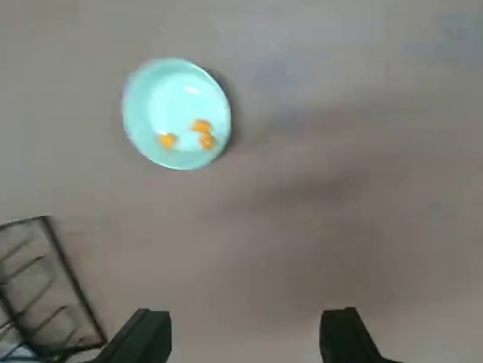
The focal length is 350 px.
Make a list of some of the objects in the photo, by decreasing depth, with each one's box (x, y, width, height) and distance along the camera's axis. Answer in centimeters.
1. small orange food piece: [158, 133, 19, 16]; 43.8 cm
2. small orange food piece: [199, 132, 17, 18]; 43.5 cm
3. small orange food piece: [191, 119, 21, 15]; 43.3 cm
4. light turquoise plate: [122, 59, 109, 111]; 42.3 cm

